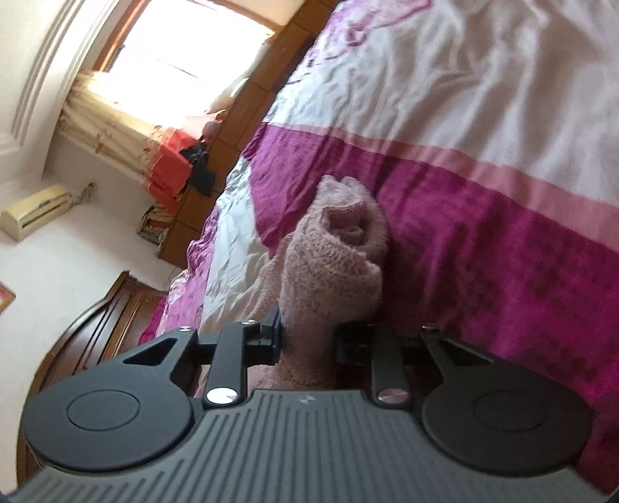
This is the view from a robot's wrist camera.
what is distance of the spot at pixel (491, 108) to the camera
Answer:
0.116 metres from the camera.
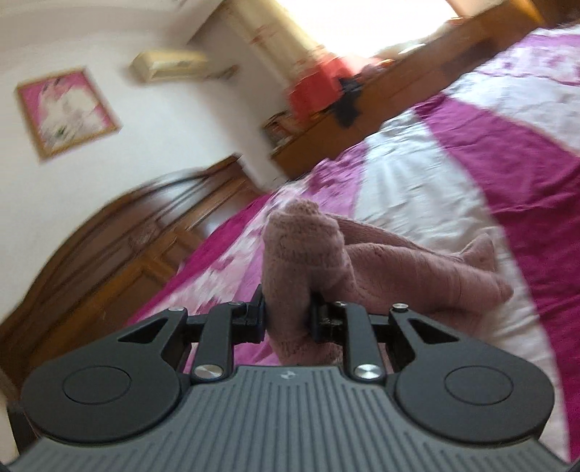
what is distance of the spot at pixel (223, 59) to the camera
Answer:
2.507 metres from the camera.
